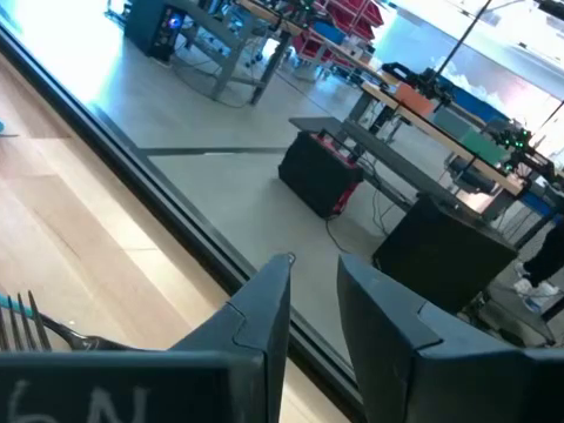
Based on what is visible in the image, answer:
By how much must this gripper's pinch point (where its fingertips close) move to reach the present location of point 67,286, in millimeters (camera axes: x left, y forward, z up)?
(155, 148, -33)

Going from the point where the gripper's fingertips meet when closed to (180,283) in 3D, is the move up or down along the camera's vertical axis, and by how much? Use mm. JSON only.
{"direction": "down", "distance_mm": 41}

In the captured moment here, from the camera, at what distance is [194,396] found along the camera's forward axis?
0.034 metres

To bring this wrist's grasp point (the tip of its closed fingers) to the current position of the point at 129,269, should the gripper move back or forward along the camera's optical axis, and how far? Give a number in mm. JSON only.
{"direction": "forward", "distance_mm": 186}

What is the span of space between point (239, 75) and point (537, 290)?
118.84 inches

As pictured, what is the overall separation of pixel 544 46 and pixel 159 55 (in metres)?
3.497

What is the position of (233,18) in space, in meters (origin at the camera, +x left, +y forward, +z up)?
(0.425, 3.322, 1.689)

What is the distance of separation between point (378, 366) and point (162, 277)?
0.838 ft

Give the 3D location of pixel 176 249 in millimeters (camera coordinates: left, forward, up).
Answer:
(93, 339, -34)

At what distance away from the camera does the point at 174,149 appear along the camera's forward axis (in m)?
2.318

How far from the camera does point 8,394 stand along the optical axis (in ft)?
0.111

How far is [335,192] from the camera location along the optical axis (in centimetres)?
244.7

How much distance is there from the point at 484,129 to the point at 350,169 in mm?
987

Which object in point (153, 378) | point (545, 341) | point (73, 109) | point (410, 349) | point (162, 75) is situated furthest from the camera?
point (162, 75)

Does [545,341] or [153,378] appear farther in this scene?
[545,341]

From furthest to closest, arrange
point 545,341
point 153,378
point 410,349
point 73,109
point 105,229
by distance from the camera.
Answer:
point 545,341
point 73,109
point 105,229
point 410,349
point 153,378

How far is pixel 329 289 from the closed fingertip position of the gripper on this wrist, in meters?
1.911

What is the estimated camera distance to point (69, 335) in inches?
9.09

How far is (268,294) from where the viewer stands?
0.259 ft

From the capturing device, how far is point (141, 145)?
217.3 cm

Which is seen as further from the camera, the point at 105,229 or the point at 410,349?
the point at 105,229

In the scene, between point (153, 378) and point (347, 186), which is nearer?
point (153, 378)

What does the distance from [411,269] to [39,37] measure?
9.597 ft

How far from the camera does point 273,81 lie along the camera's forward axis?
4928mm

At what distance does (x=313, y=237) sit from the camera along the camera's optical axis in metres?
2.293

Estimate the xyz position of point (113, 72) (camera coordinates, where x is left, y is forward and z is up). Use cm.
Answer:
(122.7, 277.9, 101.5)

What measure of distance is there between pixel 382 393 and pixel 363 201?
318.0 centimetres
